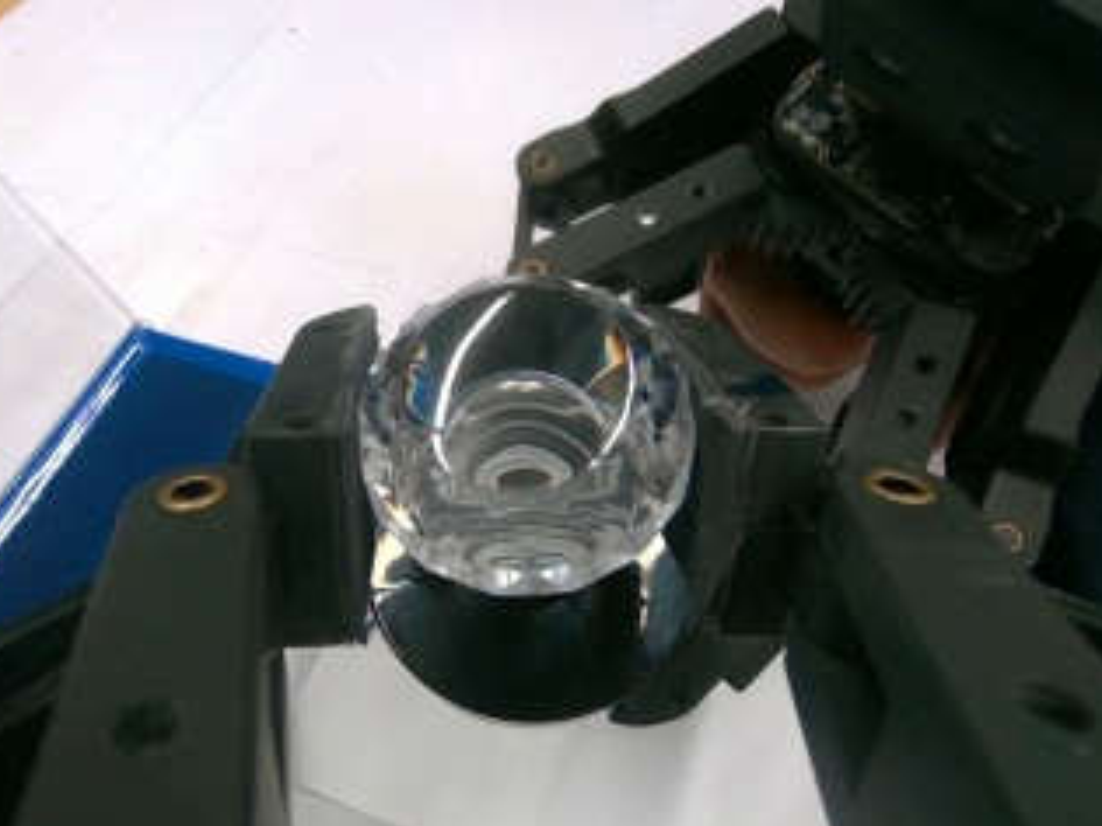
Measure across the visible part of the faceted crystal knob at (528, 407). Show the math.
Actual size: about 3.9 cm
Endpoints: (528, 281), (528, 593)
Size in the image = 593 - 281 = 312 px
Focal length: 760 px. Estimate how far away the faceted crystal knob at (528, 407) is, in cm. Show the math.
Distance from the camera = focal length * actual size / size in the image = 760 * 3.9 / 312 = 9.5 cm
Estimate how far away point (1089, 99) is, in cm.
9.9
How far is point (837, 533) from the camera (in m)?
0.076
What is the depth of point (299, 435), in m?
0.081
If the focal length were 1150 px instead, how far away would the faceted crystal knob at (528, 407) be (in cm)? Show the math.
Distance from the camera = focal length * actual size / size in the image = 1150 * 3.9 / 312 = 14.4 cm
